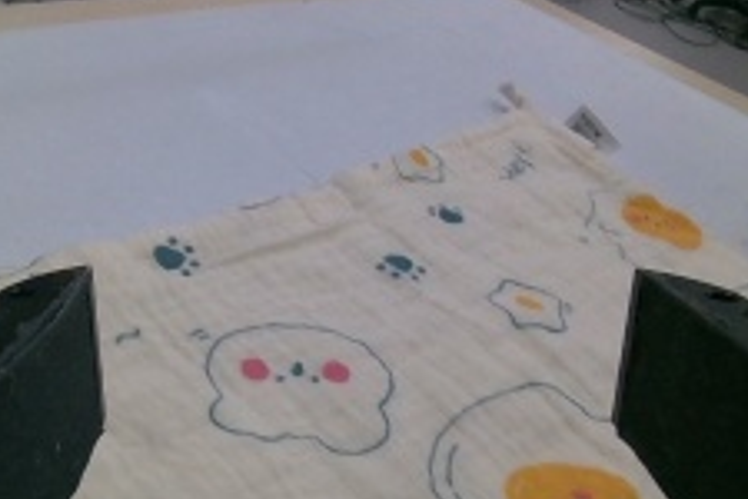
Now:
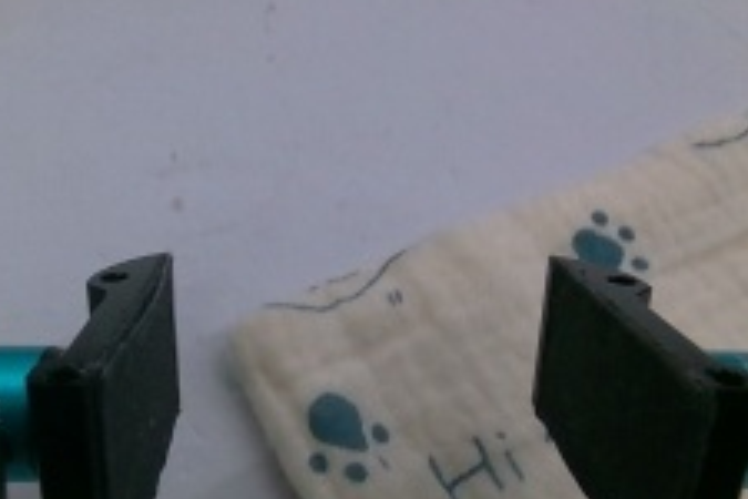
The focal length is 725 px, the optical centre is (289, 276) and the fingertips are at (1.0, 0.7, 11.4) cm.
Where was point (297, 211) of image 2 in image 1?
out of view
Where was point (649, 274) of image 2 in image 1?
[200, 269]
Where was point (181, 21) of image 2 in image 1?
out of view
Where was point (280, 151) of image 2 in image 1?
out of view
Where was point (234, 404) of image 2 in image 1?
out of view
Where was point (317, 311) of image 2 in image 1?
out of view
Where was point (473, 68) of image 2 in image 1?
[114, 169]
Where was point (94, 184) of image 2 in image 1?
out of view
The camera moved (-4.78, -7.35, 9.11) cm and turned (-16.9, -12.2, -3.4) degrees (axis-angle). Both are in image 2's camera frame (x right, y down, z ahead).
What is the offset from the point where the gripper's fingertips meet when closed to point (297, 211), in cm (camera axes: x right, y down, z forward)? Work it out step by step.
In image 1: out of view, so can't triangulate
Estimated depth ≈ 14.5 cm
Right of the camera = (x − centre x) × depth ÷ focal length = (297 − 289) × 14.5 ÷ 725 = 0.2 cm
Down from the camera = (y − centre y) × depth ÷ focal length = (211 − 276) × 14.5 ÷ 725 = -1.3 cm
From the fingertips = (right, down, depth) − fingertips = (0.2, -1.3, 14.5) − (1.0, 0.7, 11.4) = (-0.8, -2.0, 3.1) cm
Would closing now pinch that exact spot? no
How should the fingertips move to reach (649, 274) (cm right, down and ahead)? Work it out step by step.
In image 1: (200, 269)
Lens distortion: small
Corrected for the turn = (200, 269) rotated by (16.9, 12.2, 3.4) degrees = (363, 47)
Shift in x = 363 − 649 = -286 px
Pixels from centre = 363 − 289 = 74 px
Depth = (focal length × move right − pixels from centre × move ahead) ÷ shift = (725 × (-4.78) − 74 × 9.11) ÷ (-286) = (-3465.5 − 674.14) ÷ (-286) = -4139.64 ÷ (-286) = 14.5 cm
Right of the camera = (x − centre x) × depth ÷ focal length = (649 − 289) × 14.5 ÷ 725 = 7.2 cm
Down from the camera = (y − centre y) × depth ÷ focal length = (274 − 276) × 14.5 ÷ 725 = 0.0 cm
From the fingertips = (right, down, depth) − fingertips = (7.2, 0.0, 14.5) − (1.0, 0.7, 11.4) = (6.2, -0.7, 3.1) cm
Would closing now pinch that exact spot? no
